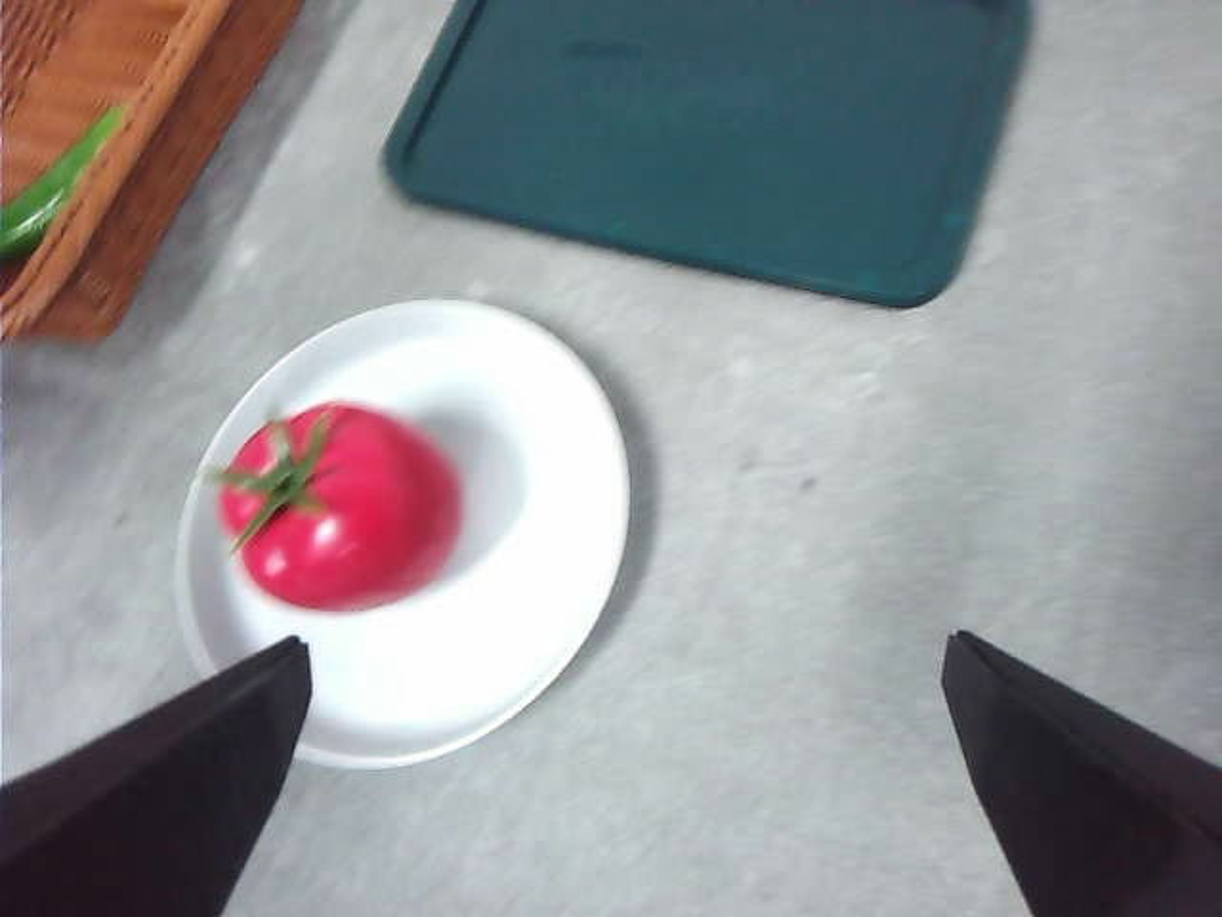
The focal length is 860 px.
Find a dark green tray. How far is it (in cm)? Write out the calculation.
Position in the image: (787, 142)
Opposite edges: (386, 152), (991, 152)
Apparent span = 991 - 386 = 605 px
Real span: about 26.7 cm
Distance from the camera = focal length * real span / apparent span = 860 * 26.7 / 605 = 38.0 cm
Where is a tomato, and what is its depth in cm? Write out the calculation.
Position in the image: (340, 501)
Opposite edges: (242, 557), (444, 456)
Apparent span = sqrt((444 - 242)^2 + (557 - 456)^2) = 226 px
Real span: about 7.6 cm
Distance from the camera = focal length * real span / apparent span = 860 * 7.6 / 226 = 28.9 cm
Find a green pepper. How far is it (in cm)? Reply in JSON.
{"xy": [27, 214], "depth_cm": 40.2}
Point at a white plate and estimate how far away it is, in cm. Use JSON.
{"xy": [422, 673], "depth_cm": 32.5}
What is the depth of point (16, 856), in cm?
7.2
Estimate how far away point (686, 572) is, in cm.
32.0
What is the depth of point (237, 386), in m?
0.393
